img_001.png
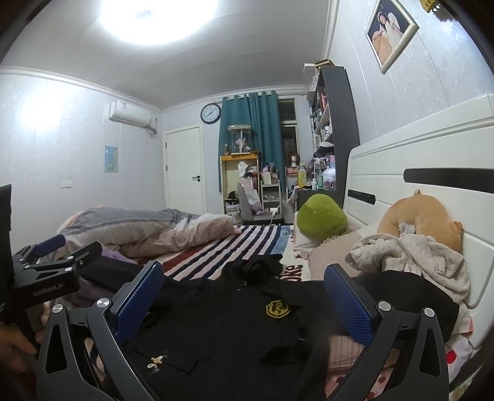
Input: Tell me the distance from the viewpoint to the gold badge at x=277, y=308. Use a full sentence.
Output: Along the camera's viewing axis, the gold badge at x=277, y=308 is 52.5 cm out.
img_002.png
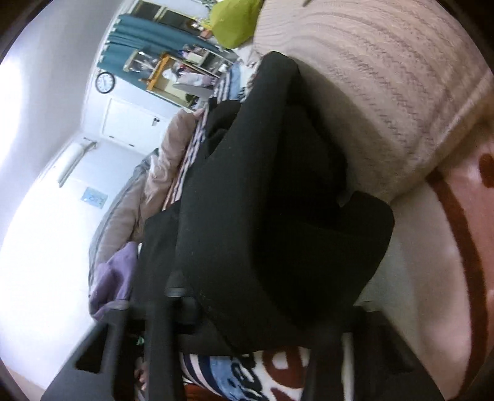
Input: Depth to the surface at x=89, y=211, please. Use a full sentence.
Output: Seen from the camera, the surface at x=89, y=211 lies at a depth of 221.5 cm.
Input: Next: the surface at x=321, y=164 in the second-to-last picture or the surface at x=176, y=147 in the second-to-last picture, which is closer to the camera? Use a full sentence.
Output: Comparing the surface at x=321, y=164 in the second-to-last picture and the surface at x=176, y=147 in the second-to-last picture, the smaller distance from the camera belongs to the surface at x=321, y=164 in the second-to-last picture.
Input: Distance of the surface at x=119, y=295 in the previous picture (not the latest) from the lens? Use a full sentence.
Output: The distance between the lens and the surface at x=119, y=295 in the previous picture (not the latest) is 7.1 cm.
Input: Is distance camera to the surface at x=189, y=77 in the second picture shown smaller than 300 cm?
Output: yes
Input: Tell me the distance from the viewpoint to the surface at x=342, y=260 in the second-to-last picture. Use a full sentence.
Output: The surface at x=342, y=260 in the second-to-last picture appears at a camera distance of 62.9 cm.
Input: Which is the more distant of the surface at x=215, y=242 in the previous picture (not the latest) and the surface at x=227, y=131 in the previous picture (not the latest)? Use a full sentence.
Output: Of the two, the surface at x=215, y=242 in the previous picture (not the latest) and the surface at x=227, y=131 in the previous picture (not the latest), the farther is the surface at x=227, y=131 in the previous picture (not the latest).
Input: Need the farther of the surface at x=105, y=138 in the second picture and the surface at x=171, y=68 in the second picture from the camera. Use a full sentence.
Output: Given the surface at x=105, y=138 in the second picture and the surface at x=171, y=68 in the second picture, the farther one from the lens is the surface at x=105, y=138 in the second picture.
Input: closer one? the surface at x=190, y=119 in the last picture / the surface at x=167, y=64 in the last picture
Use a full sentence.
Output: From the camera's viewpoint, the closer of the surface at x=190, y=119 in the last picture and the surface at x=167, y=64 in the last picture is the surface at x=190, y=119 in the last picture.
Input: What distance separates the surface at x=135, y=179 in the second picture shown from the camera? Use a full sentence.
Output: Looking through the camera, the surface at x=135, y=179 in the second picture shown is about 91.4 cm away.
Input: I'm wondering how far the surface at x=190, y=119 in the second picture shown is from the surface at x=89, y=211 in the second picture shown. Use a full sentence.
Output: Between the surface at x=89, y=211 in the second picture shown and the surface at x=190, y=119 in the second picture shown, the distance is 245.6 cm.
